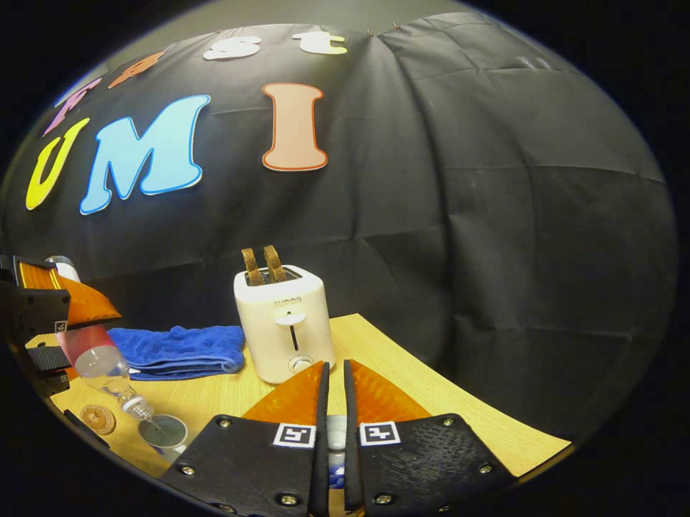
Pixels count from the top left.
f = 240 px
Does the gap between the lens and the point at (497, 379) exceed 190 mm?
yes
Along the viewing direction, how far away is the point at (209, 266)?
approximately 427 mm
The point at (198, 395) is how far from the camera?
approximately 230 mm
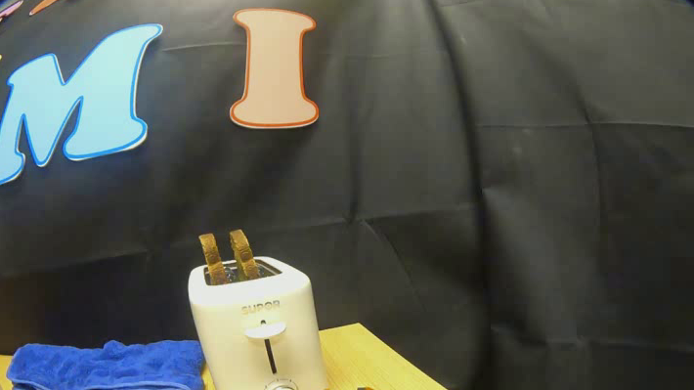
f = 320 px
Does the gap between the lens and the point at (363, 375) exceed 700 mm?
no
Along the viewing direction, how far away is the point at (376, 272)?
approximately 548 mm
The point at (535, 318) is how far from the camera?
approximately 364 mm
